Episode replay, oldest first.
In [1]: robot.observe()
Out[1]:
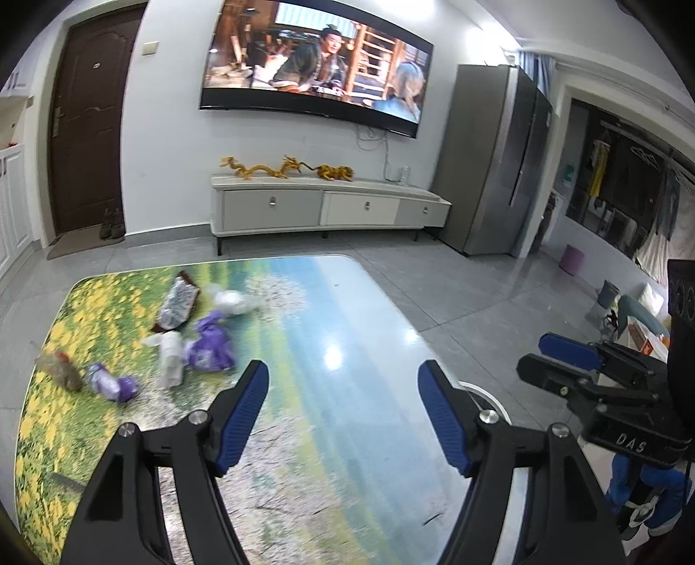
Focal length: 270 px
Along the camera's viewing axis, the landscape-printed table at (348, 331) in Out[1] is 37 centimetres out.
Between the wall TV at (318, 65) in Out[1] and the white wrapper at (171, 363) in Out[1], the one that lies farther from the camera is the wall TV.
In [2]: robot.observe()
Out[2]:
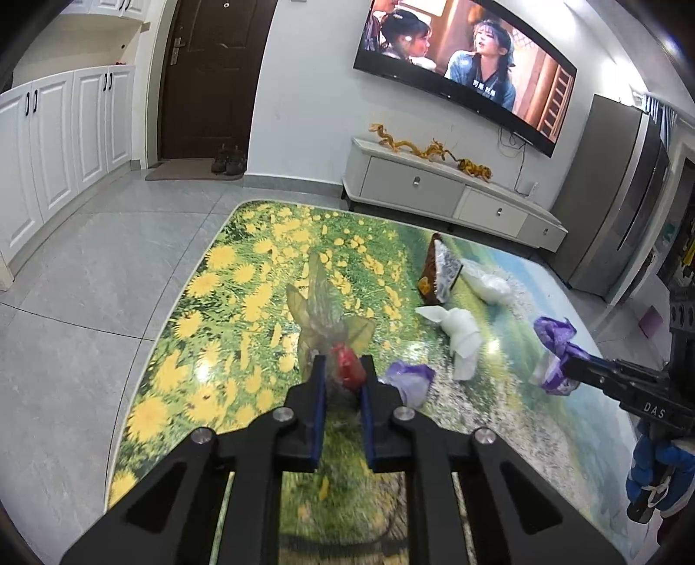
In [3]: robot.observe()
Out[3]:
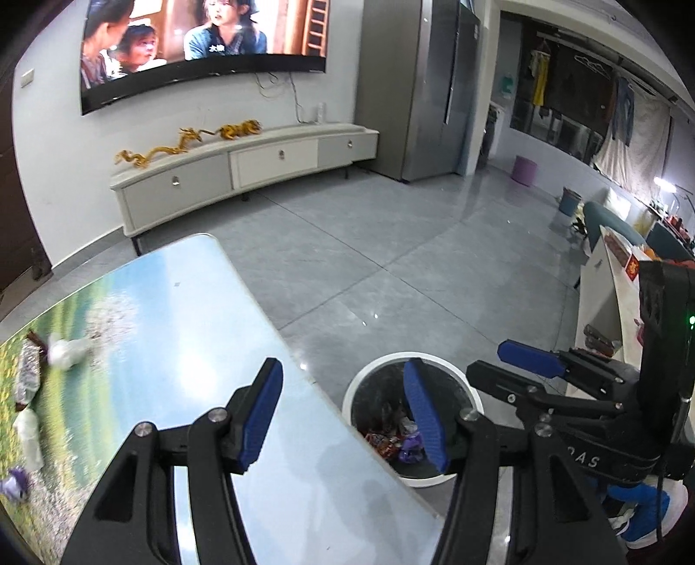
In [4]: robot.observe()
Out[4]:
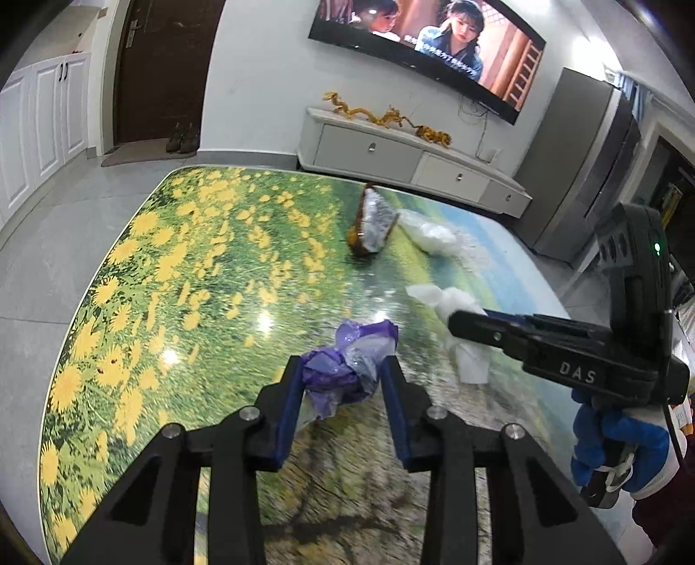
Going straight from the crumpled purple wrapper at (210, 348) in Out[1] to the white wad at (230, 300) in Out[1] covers 10 centimetres.
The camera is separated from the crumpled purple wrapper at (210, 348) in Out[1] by 24 centimetres.
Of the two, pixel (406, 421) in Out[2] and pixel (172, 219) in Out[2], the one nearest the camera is pixel (406, 421) in Out[2].
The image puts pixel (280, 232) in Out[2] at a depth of 31 centimetres.
